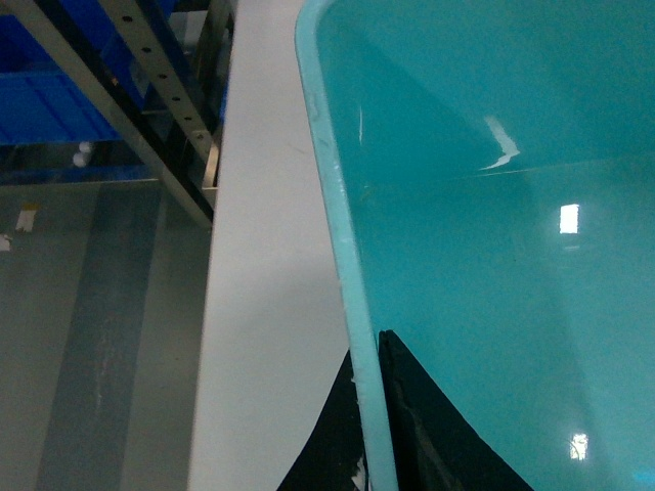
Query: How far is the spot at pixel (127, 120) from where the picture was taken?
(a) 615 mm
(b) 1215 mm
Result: a
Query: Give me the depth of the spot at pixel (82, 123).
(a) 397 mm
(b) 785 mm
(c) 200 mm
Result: b
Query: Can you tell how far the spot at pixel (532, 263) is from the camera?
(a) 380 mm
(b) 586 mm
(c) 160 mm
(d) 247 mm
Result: c
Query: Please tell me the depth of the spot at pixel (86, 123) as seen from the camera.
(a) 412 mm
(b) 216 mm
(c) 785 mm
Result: c
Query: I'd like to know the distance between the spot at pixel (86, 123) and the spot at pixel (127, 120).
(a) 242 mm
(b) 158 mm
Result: a
